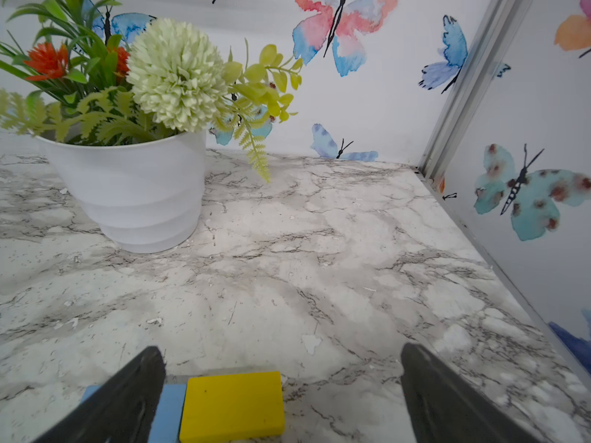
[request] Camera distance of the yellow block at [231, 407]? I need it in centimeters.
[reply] 14.7 centimeters
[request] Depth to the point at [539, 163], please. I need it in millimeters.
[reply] 360 millimeters
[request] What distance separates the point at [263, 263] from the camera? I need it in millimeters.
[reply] 253 millimeters
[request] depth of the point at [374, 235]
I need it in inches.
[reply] 12.2 inches
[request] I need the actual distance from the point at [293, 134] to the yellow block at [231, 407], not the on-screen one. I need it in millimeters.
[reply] 406 millimeters
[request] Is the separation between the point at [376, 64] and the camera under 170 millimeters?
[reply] No
